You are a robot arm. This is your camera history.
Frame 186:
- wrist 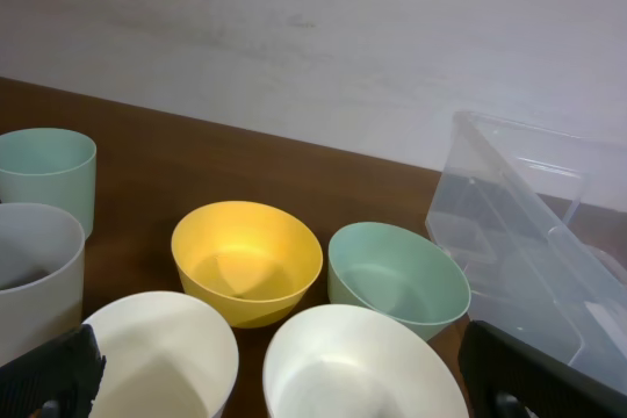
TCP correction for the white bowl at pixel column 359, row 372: right: 5.4 centimeters and down: 15.1 centimeters
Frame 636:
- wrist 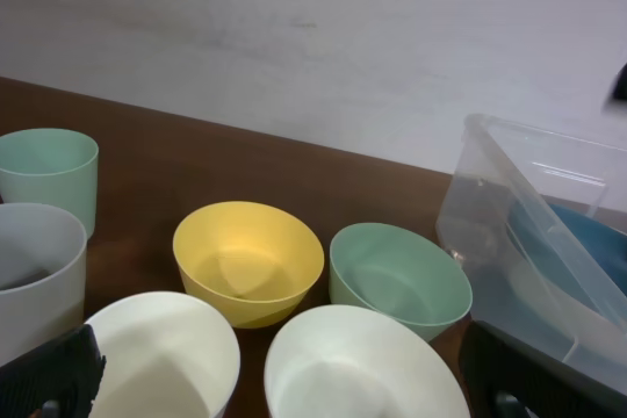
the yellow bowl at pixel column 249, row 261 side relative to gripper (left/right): left
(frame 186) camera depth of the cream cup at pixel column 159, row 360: 21.6 centimeters
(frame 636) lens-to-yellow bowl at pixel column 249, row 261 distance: 34.9 centimeters
